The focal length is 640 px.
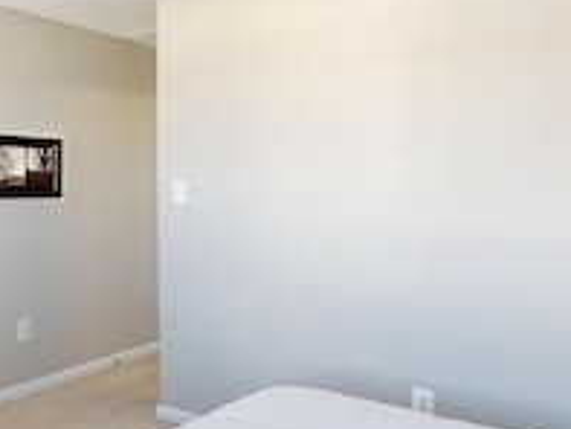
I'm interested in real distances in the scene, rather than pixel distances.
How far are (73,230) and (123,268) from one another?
1.75 ft

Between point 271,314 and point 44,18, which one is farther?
point 44,18

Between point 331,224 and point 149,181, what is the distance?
2.17 m

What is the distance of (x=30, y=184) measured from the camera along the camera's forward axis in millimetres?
3851

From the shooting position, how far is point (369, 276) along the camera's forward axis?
113 inches

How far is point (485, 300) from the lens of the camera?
102 inches

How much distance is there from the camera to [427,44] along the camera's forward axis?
2.67 meters

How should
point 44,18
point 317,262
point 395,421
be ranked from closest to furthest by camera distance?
point 395,421, point 317,262, point 44,18

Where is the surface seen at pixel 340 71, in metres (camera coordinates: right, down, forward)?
(0.23, -0.65, 2.89)

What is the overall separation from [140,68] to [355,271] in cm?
256

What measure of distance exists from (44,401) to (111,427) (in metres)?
0.62

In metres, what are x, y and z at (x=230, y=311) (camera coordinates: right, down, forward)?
(-0.31, 0.49, 3.31)

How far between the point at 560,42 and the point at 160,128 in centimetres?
200

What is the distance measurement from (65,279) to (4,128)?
1059 mm

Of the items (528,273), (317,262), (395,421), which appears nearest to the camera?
(395,421)

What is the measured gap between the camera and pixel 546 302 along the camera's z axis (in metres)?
2.47

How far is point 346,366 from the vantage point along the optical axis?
2.94 m

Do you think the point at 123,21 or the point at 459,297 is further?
the point at 123,21

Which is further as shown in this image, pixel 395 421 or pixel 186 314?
pixel 186 314

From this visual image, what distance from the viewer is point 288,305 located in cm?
311

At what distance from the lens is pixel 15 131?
3.76m

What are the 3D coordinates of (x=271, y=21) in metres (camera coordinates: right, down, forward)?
(-0.09, -0.94, 3.08)

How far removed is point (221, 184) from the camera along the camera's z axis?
3294 millimetres
